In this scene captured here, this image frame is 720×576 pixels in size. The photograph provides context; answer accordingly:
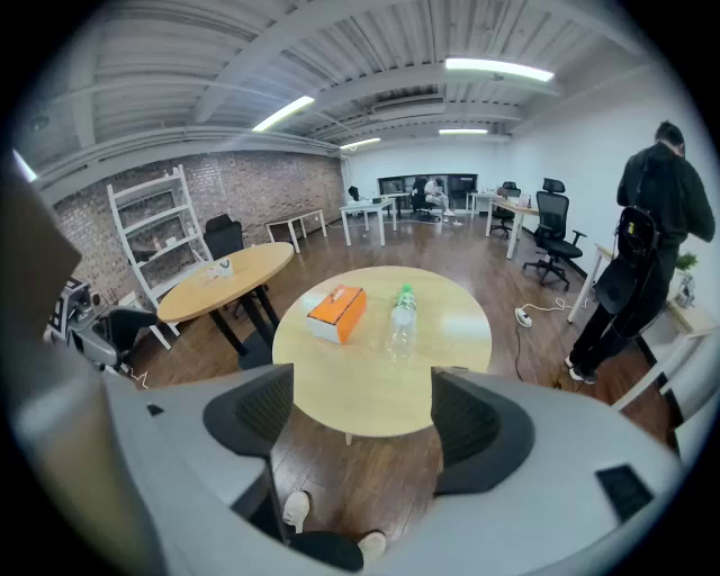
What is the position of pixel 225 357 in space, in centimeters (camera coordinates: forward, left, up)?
(121.1, 121.8, -65.6)

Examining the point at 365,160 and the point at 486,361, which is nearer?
the point at 486,361

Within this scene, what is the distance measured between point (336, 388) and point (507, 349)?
1.303 meters

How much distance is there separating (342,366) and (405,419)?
0.523 feet

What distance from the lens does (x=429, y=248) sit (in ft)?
8.861

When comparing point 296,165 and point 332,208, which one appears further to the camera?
point 332,208

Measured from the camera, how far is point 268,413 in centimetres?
5.6

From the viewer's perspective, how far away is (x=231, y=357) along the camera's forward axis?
3.968 feet

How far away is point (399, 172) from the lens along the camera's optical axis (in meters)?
4.917

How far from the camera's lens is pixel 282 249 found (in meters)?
1.077

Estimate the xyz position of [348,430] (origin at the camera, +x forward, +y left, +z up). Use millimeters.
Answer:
(221, 21, -233)

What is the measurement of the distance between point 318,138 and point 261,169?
2.051 meters

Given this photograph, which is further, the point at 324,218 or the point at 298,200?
the point at 324,218

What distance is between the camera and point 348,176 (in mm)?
5611

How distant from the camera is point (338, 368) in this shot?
327mm

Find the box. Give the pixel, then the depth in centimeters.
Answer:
[338, 314], 37.0 centimeters

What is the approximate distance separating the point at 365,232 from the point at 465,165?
150.39 inches

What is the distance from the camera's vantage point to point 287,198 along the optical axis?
3826mm
